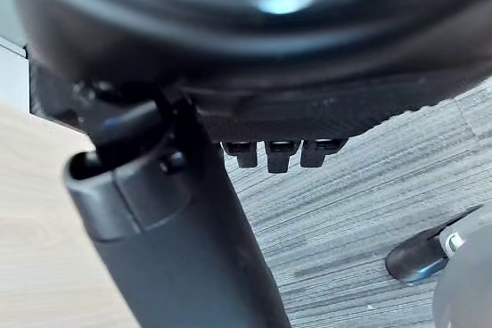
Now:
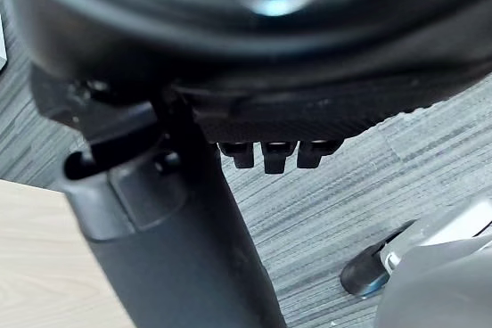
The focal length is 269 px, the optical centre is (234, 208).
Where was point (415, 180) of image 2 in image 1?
[490, 161]
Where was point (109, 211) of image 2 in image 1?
moved
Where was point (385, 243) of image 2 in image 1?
[445, 227]
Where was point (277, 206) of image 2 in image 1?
[323, 178]
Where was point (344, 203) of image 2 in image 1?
[401, 180]
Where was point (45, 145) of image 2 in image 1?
hidden
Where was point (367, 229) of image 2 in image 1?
[424, 211]
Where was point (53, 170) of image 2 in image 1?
hidden
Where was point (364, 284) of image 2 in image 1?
[413, 270]
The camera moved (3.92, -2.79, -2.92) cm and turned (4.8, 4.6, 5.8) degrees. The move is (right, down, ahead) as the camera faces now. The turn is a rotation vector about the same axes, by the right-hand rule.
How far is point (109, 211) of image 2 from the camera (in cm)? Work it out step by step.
In image 1: it moved, so can't triangulate
Depth ≈ 5.2 cm
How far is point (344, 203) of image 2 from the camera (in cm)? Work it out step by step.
In image 1: (401, 180)
Lens distortion: small
With the camera's turn undone = (401, 180) rotated by (-4.8, -4.6, -5.8) degrees = (369, 189)
Disparity in x = 369 − 344 = 25 px
Pixels from centre = 369 − 234 = 135 px
Depth = (focal length × move right − pixels from centre × move ahead) / disparity = (269 × 3.92 − 135 × (-2.92)) / 25 = (1054.48 − (-394.2)) / 25 = 1448.68 / 25 = 57.9 cm
